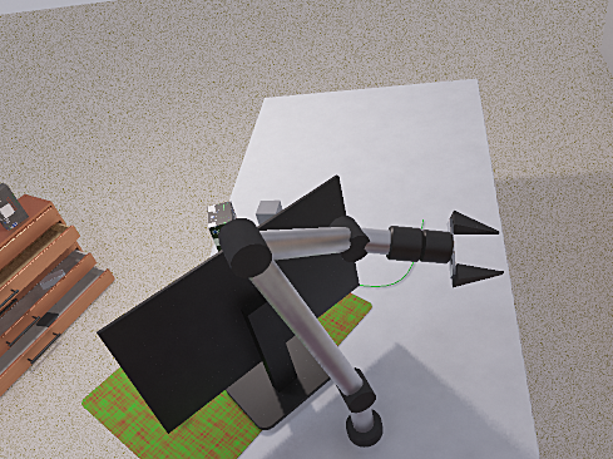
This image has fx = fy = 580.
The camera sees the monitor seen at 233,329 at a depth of 1.15 m.
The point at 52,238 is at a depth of 2.62 m.
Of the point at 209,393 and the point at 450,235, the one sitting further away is the point at 209,393.
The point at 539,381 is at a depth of 1.93 m.
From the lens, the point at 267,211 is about 1.71 m away.
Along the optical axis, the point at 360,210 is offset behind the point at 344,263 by 0.44 m.
